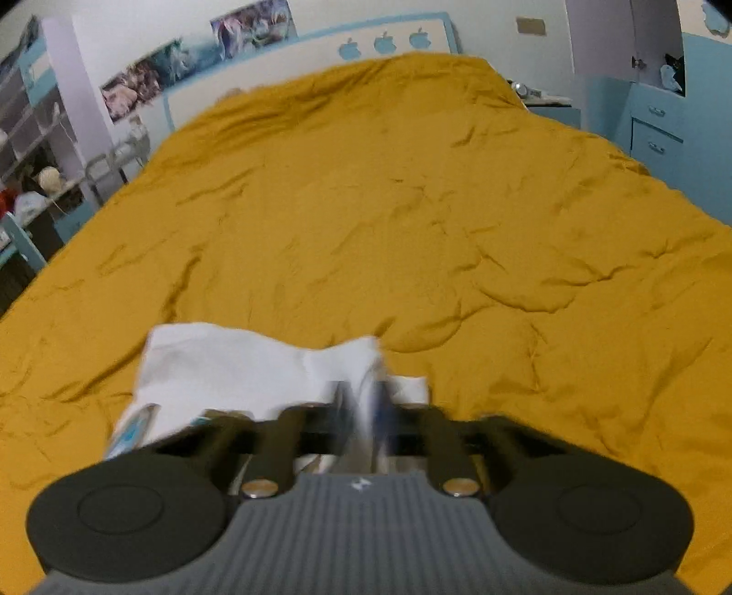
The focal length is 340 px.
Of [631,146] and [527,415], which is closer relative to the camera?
[527,415]

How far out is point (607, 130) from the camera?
1.36 m

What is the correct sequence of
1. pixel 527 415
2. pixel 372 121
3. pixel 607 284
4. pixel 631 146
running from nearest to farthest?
pixel 527 415 → pixel 607 284 → pixel 372 121 → pixel 631 146

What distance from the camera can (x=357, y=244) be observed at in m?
0.38

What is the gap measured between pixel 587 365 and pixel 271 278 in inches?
12.40

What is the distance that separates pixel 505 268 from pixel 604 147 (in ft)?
1.59

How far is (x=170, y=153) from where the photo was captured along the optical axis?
1.25 m

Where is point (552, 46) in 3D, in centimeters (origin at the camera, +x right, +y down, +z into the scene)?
(105.0, -147.1, 126.4)

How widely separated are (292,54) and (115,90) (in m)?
1.19

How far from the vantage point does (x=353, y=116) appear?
112.6 cm

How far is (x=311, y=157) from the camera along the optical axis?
784 millimetres

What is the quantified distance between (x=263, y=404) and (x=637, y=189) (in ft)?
1.74

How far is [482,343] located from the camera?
22.8cm

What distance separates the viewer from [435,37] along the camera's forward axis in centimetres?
130.9

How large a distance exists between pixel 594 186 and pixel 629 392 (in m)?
0.34

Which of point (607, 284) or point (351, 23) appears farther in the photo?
point (351, 23)

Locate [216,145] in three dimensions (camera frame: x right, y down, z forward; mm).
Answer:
(-620, -695, 1229)

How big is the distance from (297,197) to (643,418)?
0.57m

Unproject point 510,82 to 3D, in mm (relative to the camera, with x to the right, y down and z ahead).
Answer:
(661, -1033, 1201)

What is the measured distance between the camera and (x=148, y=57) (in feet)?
4.27

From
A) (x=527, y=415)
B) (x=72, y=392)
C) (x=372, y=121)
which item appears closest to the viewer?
(x=527, y=415)

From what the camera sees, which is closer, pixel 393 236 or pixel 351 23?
pixel 393 236

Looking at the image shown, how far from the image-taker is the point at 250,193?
0.68 meters
